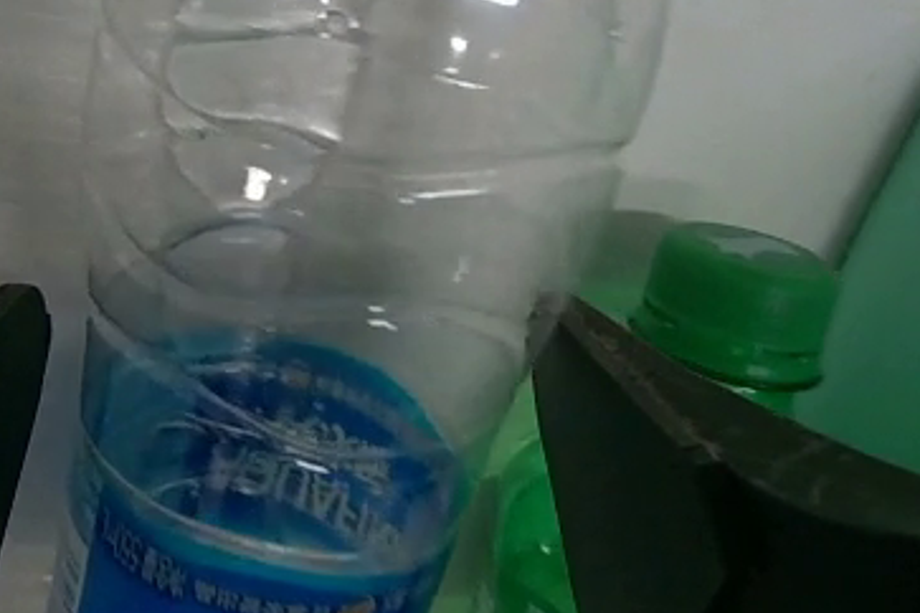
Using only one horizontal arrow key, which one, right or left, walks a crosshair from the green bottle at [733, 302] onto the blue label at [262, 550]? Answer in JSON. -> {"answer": "left"}
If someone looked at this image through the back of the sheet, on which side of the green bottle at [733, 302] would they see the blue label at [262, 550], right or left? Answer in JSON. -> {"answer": "right"}
